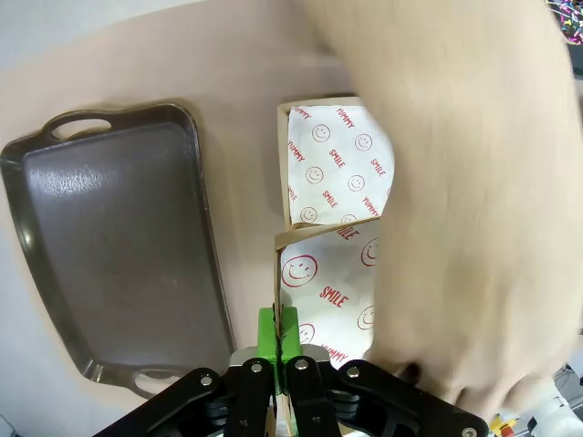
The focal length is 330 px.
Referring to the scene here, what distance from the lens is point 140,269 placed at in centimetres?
37.2

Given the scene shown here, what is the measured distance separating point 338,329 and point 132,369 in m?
0.427

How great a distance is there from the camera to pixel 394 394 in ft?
0.273

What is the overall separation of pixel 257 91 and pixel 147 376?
17.28 inches

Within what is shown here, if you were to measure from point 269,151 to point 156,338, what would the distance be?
0.297 m

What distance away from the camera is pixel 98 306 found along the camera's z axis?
1.293 ft

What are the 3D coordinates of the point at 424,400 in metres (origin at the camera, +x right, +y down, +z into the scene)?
(0.038, 0.052, 0.079)

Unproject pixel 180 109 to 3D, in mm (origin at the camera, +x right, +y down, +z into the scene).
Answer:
(-105, -103, 290)

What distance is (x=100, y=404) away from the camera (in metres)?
0.480

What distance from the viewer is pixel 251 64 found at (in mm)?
297

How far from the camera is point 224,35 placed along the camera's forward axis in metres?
0.286

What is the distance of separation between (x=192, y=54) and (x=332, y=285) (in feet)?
0.875

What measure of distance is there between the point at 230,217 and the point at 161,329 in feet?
0.637

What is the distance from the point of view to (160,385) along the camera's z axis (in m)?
0.449

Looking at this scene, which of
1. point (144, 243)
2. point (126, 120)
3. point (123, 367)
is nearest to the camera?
point (126, 120)

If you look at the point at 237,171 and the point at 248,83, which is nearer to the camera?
the point at 248,83

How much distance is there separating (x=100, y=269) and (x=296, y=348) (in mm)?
362

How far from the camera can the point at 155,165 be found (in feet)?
1.080

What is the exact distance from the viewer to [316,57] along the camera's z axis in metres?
0.295

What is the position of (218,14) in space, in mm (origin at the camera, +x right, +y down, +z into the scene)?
(-72, -202, 277)

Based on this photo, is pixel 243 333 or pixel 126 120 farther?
pixel 243 333

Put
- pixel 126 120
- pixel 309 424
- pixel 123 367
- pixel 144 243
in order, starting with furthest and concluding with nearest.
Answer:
pixel 123 367 > pixel 144 243 > pixel 126 120 > pixel 309 424

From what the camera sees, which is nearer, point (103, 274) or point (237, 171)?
point (237, 171)
